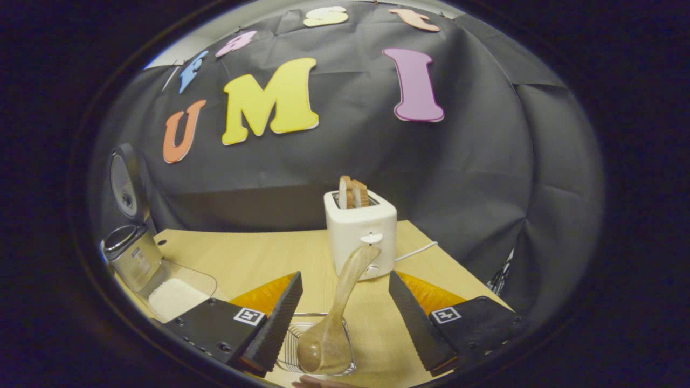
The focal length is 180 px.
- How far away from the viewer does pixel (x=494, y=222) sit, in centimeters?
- ~45.9 centimeters
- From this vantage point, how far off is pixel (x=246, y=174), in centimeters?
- ~50.9 centimeters
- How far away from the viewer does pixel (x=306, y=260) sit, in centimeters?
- ~40.8 centimeters
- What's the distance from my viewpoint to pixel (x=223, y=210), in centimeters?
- ~55.2 centimeters
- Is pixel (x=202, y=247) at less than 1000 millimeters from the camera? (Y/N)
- Y
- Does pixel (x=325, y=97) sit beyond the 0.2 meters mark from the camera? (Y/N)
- Y
